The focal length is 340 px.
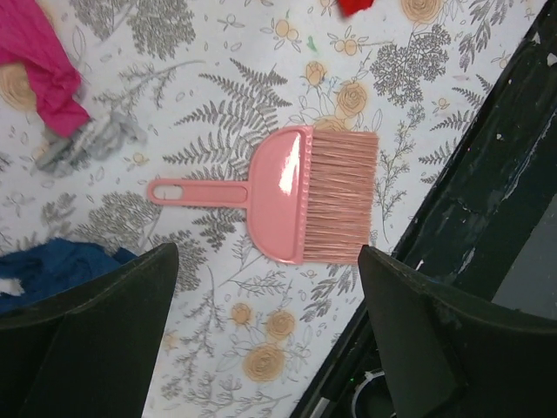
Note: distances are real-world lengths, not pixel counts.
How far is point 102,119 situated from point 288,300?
216mm

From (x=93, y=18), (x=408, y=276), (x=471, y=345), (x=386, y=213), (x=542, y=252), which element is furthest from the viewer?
(x=542, y=252)

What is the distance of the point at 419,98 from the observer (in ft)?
1.01

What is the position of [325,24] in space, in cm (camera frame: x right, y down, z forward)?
(4.4, -15.5, 28.1)

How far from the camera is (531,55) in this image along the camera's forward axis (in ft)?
1.08

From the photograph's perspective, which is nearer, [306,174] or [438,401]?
[438,401]

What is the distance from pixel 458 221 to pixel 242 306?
0.760 feet

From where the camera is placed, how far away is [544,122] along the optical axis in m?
0.34

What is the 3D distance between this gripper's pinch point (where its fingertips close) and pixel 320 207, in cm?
15.9

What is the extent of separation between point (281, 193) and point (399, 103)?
136 mm

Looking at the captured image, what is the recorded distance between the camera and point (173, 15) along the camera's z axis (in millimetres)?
257

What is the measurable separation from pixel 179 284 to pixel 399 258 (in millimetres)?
212

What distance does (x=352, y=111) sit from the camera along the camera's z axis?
29.9cm

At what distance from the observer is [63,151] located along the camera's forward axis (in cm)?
24.7

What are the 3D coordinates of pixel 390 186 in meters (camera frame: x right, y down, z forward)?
(0.111, -0.024, 0.319)

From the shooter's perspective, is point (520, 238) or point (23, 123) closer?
point (23, 123)

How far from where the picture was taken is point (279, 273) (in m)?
0.31

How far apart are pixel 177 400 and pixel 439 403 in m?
0.29

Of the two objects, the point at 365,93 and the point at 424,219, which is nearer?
the point at 365,93

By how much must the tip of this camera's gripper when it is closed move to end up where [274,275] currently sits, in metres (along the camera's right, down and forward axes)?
(0.004, 0.040, 0.161)

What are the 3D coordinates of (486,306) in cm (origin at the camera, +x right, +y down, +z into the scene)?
(5.3, 2.4, 8.4)

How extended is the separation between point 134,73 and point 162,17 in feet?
0.15

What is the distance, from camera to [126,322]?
0.326 feet

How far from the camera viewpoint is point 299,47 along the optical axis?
0.920ft

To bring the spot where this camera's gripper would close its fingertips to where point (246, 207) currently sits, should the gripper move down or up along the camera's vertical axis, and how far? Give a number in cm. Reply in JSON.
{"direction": "up", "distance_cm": 2.2}

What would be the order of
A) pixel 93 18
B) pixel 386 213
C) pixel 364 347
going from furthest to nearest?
1. pixel 364 347
2. pixel 386 213
3. pixel 93 18

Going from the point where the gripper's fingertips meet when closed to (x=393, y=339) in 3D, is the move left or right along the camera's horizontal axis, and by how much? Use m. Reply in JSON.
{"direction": "right", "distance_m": 0.041}
